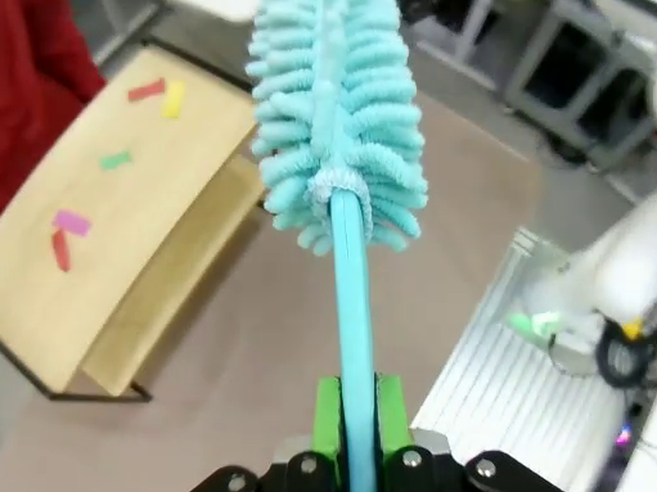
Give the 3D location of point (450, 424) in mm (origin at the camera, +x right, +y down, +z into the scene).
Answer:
(249, 362, 881)

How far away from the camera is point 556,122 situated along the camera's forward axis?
189.9cm

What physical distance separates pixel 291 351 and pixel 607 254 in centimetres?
54.4

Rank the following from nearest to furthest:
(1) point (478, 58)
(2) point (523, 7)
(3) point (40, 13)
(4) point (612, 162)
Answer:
(3) point (40, 13) → (4) point (612, 162) → (1) point (478, 58) → (2) point (523, 7)

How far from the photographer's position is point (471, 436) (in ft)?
2.88

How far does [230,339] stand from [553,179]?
5.846 feet

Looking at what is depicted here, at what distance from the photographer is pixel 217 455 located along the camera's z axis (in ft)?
2.32

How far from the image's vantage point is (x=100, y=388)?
28.50 inches

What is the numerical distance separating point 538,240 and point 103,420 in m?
0.99

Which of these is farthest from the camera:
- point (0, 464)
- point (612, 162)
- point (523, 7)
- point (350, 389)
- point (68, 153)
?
point (523, 7)

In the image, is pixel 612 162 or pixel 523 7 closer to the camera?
pixel 612 162

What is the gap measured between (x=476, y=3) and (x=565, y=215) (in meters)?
1.02

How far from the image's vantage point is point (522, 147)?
2007 mm

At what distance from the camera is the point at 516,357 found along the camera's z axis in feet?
3.07

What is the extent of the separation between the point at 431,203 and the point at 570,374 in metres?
0.51

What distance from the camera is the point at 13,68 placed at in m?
0.54

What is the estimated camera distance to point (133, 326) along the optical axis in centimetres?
60.9

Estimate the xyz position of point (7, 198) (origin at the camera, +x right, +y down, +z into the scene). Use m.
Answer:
(-0.525, -0.085, 0.636)

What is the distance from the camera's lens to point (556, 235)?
1.90 meters

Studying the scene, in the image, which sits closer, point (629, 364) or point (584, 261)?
point (584, 261)

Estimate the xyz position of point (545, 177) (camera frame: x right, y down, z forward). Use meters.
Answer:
(1.000, -0.324, 1.987)

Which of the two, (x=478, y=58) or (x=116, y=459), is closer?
(x=116, y=459)

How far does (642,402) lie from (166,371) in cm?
102.1
